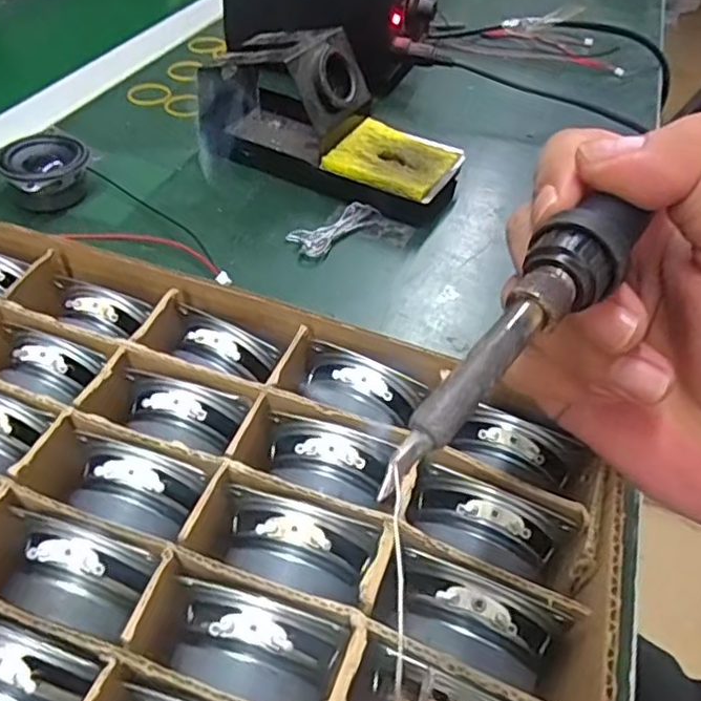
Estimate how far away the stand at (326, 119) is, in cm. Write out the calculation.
Endpoints: (199, 69), (463, 156)
Real span ≈ 17.3 cm
Apparent span = √((463 − 199)² + (156 − 69)²) = 278 px
Focal length ≈ 660 px
Depth = focal length × real span ÷ apparent span = 660 × 17.3 ÷ 278 = 41.1 cm
